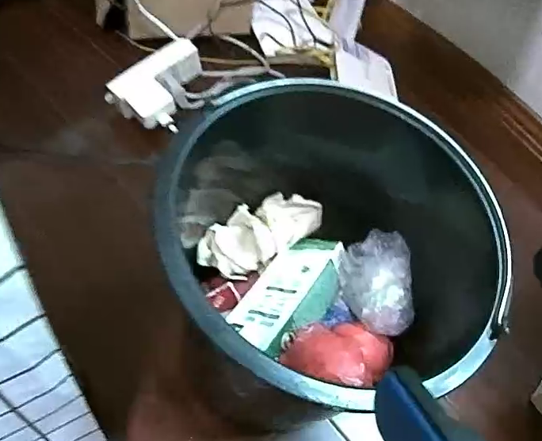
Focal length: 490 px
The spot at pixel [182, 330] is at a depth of 49.0 centimeters.
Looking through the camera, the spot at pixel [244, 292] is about 41.8 centimeters away.
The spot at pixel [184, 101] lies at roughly 63.8 centimeters from the camera.
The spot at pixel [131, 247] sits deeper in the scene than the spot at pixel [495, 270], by 22.1 centimeters.
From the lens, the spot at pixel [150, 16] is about 63.9 centimeters away.
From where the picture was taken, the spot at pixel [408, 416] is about 9.5 centimeters away.
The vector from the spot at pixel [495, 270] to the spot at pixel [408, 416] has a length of 24.7 centimeters.
